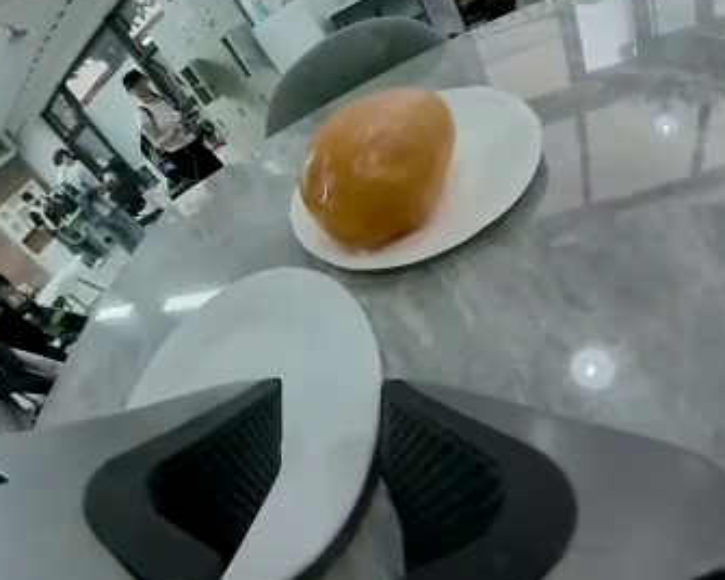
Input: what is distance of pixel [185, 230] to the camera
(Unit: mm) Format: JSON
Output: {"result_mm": 328}
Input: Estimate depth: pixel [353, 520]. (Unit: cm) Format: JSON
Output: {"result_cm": 10.0}
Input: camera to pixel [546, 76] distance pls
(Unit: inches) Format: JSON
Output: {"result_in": 7.3}
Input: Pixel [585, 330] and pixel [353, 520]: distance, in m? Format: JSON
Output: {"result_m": 0.095}
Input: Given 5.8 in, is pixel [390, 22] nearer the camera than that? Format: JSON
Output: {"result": false}
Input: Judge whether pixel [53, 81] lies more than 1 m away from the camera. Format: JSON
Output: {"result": true}
